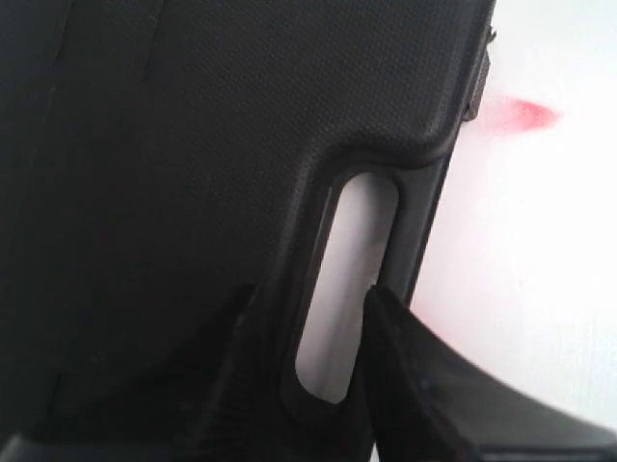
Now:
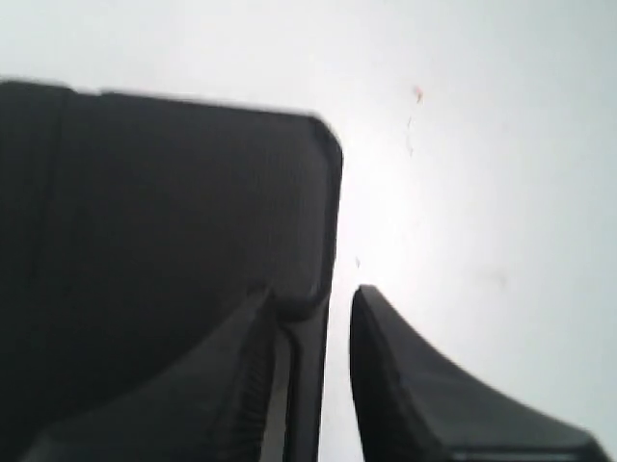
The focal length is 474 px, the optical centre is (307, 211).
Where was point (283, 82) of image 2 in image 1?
out of view
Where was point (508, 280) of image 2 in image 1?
out of view
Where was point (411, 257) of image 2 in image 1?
out of view
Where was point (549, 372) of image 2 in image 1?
out of view
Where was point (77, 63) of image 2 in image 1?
out of view
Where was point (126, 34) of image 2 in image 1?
out of view
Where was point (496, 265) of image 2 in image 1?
out of view
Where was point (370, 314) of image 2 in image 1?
on the gripper
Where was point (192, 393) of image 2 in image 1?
on the gripper
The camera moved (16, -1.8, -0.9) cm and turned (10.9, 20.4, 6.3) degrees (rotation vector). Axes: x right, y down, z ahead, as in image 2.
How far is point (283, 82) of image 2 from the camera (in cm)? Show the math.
Same point in image 1: out of view, so can't triangulate
Depth by eye ≈ 26.8 cm
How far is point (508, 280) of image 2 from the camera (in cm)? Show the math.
Same point in image 1: out of view, so can't triangulate
Depth by eye ≈ 26.0 cm
